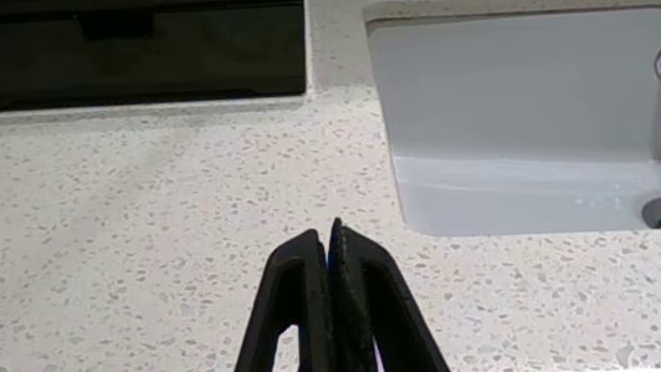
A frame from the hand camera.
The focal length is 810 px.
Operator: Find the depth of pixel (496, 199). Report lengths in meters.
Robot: about 0.652 meters
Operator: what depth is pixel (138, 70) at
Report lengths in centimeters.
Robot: about 47.9 centimeters
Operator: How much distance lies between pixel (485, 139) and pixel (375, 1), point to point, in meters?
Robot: about 0.142 meters
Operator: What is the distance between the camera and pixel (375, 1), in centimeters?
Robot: about 63.2 centimeters
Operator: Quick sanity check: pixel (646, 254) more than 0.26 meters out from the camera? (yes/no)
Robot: yes
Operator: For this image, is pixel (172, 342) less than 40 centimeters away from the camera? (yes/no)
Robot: yes
